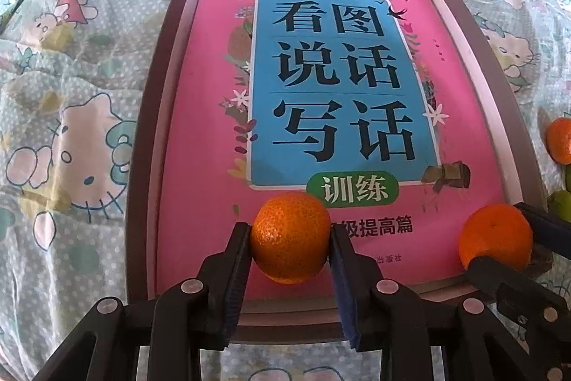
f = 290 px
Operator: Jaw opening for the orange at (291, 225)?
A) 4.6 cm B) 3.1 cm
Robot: B)
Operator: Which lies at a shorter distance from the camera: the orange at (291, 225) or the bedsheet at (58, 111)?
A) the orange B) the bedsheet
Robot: A)
